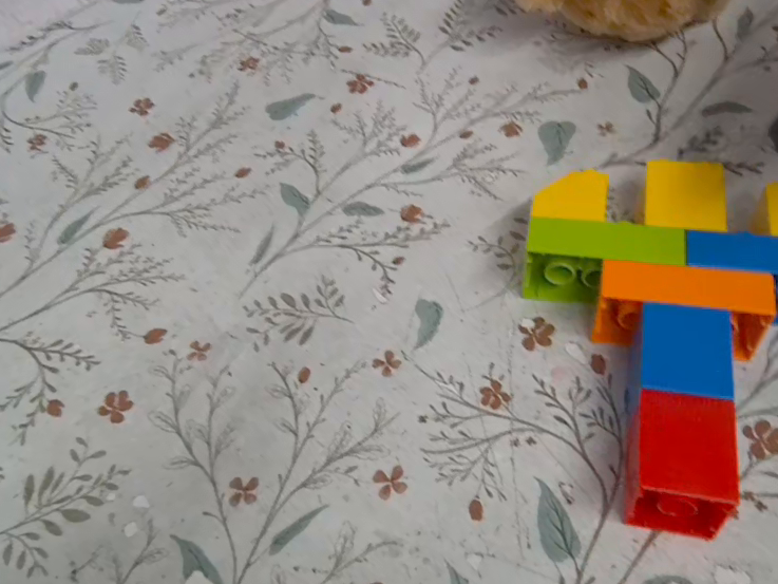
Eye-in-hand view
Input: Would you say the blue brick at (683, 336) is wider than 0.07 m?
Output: no
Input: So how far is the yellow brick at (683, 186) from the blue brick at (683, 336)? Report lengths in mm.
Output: 76 mm
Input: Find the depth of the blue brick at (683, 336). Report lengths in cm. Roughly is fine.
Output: 27 cm from the camera.
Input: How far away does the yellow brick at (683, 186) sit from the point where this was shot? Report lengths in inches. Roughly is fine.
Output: About 12 in.
